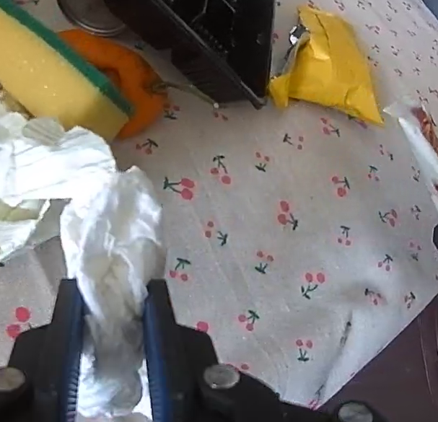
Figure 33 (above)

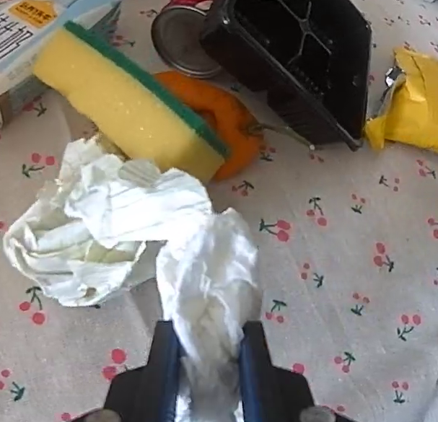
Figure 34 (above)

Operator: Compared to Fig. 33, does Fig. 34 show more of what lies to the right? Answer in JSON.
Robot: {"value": "no"}
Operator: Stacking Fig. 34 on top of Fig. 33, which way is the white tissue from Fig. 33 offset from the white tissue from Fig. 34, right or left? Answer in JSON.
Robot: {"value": "left"}
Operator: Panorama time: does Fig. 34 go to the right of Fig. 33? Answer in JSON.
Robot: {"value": "no"}
